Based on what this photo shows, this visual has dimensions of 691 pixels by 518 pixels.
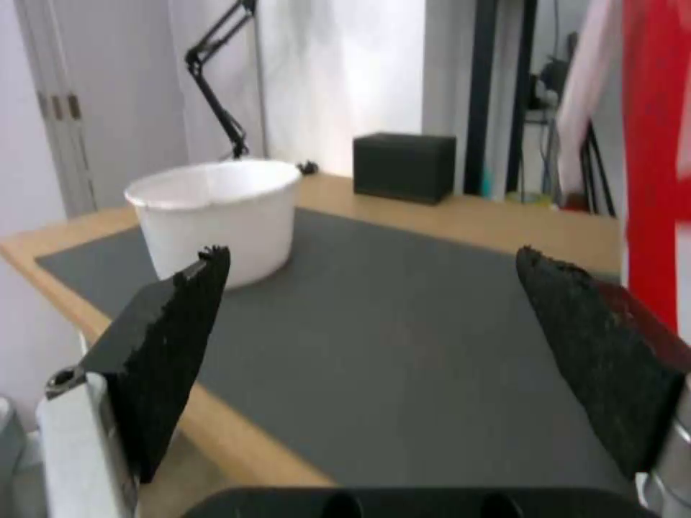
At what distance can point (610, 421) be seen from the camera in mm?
86

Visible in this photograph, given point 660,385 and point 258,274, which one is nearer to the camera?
point 660,385

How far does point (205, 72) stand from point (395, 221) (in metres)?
0.862

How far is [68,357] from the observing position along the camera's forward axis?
3.362 feet

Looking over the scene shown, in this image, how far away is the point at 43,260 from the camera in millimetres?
551

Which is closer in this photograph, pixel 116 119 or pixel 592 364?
pixel 592 364

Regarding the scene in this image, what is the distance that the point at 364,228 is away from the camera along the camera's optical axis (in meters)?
0.636

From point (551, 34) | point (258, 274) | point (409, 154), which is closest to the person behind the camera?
point (258, 274)

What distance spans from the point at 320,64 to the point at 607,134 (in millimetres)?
2340

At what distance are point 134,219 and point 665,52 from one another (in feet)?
2.609

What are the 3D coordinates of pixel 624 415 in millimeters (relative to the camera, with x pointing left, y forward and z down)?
(-65, 82, 27)

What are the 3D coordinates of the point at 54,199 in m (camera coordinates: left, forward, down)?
(0.730, 0.877, -0.119)

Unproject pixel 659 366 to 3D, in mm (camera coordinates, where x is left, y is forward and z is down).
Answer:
(-65, 73, 16)

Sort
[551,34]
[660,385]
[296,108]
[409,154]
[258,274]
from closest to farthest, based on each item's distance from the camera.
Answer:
1. [660,385]
2. [258,274]
3. [409,154]
4. [296,108]
5. [551,34]

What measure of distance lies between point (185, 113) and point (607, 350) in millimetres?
1438

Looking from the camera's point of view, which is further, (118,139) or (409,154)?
(118,139)

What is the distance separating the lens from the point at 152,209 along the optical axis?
406 mm

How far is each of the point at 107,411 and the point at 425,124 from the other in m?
0.858

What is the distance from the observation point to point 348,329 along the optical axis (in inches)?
15.31

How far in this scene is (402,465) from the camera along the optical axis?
0.254m

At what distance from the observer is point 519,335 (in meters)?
0.367

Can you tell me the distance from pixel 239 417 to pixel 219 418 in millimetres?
18

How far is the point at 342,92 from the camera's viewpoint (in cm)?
93.3
